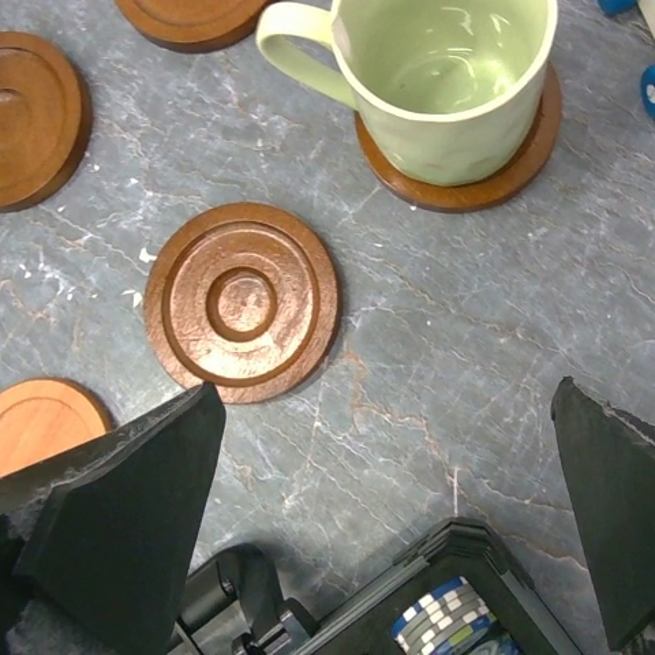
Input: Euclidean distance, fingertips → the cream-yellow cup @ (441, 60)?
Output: 8.8 in
